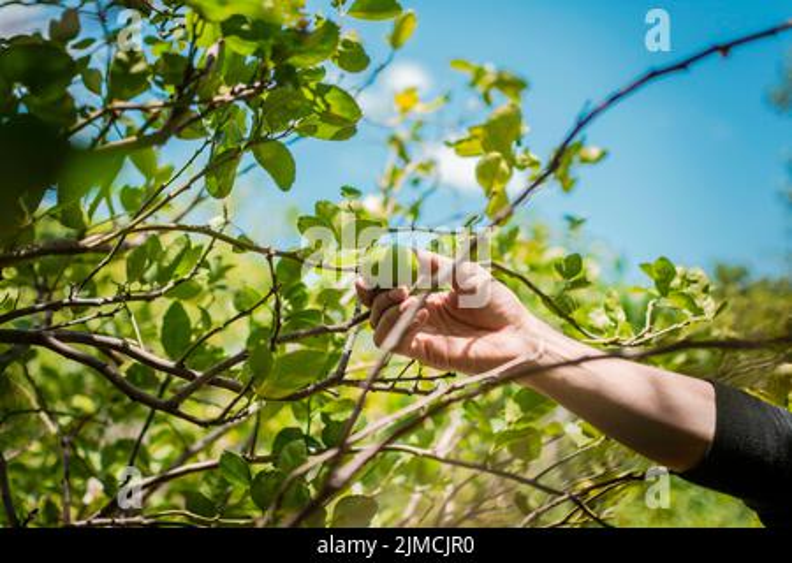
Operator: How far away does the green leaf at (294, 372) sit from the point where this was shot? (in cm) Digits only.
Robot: 86.2
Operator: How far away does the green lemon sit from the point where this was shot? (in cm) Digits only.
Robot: 94.1
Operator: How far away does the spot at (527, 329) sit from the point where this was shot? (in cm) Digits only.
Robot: 103.1
